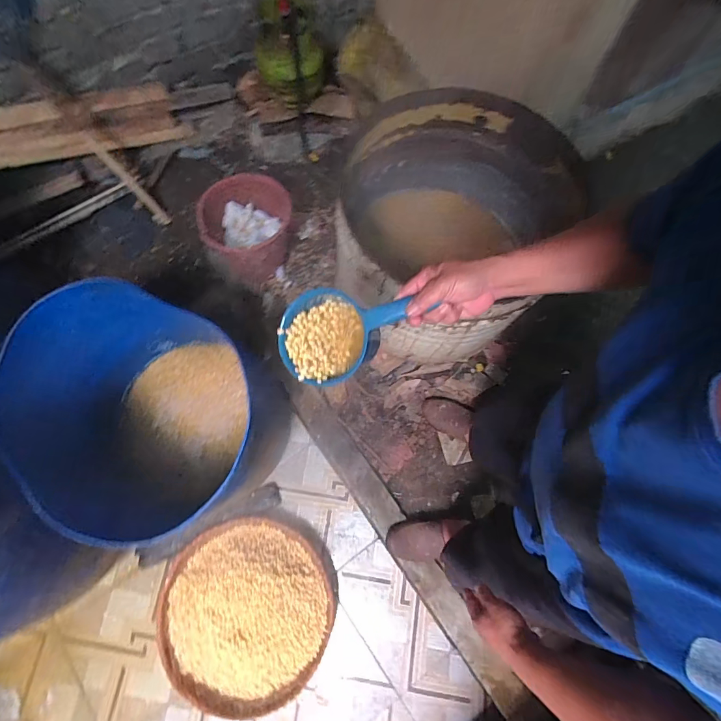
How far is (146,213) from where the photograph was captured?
59.25 inches

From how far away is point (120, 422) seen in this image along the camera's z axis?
51.52 inches

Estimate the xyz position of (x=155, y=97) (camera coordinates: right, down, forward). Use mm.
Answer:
(-772, -990, 1501)

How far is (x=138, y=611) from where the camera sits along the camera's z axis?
1310 mm

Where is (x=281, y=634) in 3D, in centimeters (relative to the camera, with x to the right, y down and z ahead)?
(-23.6, 81.9, 119.5)

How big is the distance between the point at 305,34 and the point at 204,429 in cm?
143.5

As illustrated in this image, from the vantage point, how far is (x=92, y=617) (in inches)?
52.05

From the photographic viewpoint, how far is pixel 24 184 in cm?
140.7

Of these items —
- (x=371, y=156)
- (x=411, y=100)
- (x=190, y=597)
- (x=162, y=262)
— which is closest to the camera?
(x=411, y=100)

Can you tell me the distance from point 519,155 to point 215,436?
1283 mm

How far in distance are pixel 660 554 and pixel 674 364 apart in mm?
115

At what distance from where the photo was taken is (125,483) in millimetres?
1234

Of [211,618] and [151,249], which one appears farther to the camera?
[151,249]

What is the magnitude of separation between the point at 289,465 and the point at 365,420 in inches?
13.45

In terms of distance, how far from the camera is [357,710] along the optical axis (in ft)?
4.038

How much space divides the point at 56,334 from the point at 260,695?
1225 millimetres

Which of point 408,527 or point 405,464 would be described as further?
point 405,464

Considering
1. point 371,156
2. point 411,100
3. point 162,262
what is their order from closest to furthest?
point 411,100 → point 371,156 → point 162,262

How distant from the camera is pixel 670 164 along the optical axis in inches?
66.70

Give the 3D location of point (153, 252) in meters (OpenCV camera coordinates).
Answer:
(-0.771, -0.402, 1.489)

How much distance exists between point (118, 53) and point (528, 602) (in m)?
1.944

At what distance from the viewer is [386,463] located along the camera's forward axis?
4.337 ft

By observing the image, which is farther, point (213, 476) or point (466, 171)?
point (213, 476)
